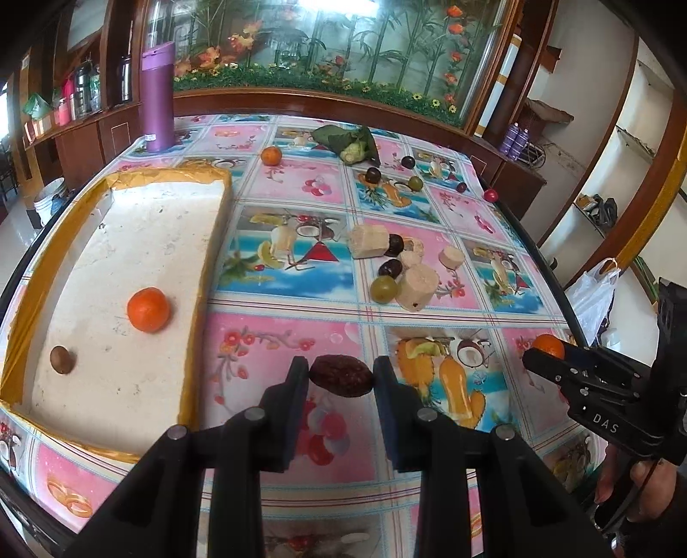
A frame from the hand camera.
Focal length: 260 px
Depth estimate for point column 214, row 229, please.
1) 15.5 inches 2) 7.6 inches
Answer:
2
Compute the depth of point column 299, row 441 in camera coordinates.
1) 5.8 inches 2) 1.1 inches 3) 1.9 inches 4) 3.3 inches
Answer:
1
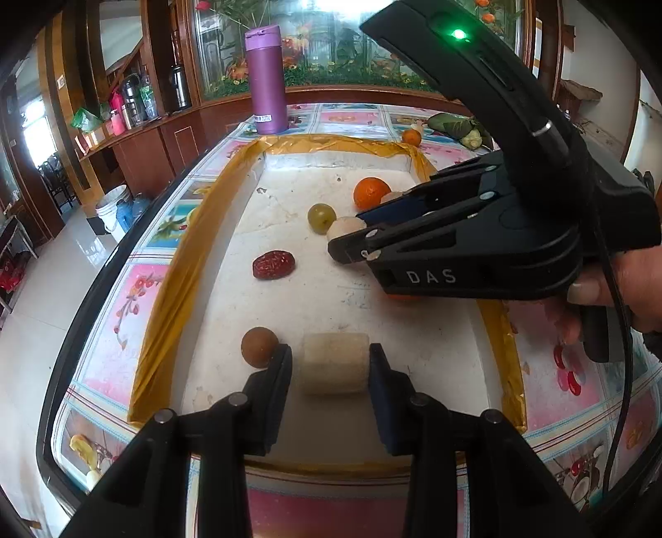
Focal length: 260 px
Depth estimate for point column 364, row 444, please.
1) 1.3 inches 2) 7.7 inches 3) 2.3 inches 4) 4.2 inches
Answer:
4
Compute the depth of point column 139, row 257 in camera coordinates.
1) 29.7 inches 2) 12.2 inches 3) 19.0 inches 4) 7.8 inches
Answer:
4
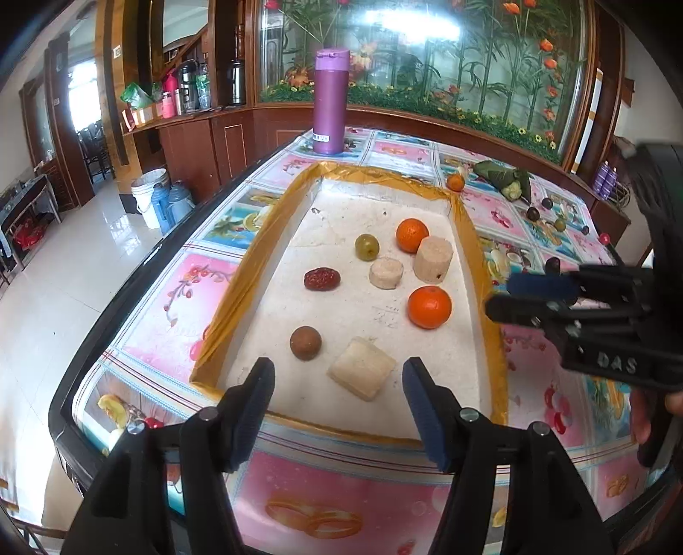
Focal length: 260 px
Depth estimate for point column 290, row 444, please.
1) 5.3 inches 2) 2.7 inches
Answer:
1
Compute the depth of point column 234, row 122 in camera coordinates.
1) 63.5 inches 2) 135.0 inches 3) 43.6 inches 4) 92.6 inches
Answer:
3
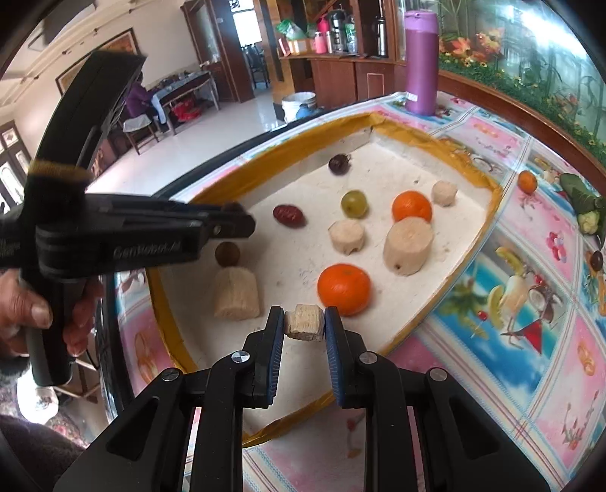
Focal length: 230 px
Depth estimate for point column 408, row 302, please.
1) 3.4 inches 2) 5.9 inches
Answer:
2
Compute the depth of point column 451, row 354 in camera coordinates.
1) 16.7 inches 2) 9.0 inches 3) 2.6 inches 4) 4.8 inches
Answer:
4
